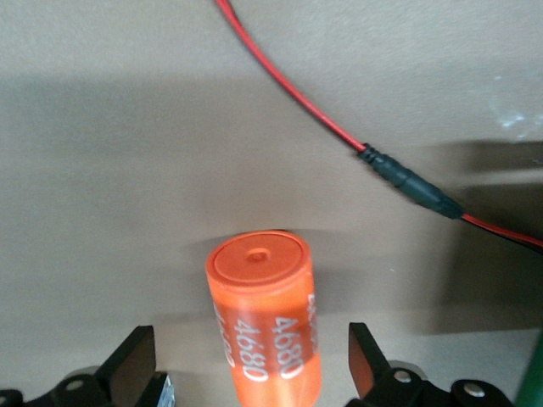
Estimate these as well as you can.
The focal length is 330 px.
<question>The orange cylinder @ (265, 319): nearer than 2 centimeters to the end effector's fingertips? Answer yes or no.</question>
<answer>No</answer>
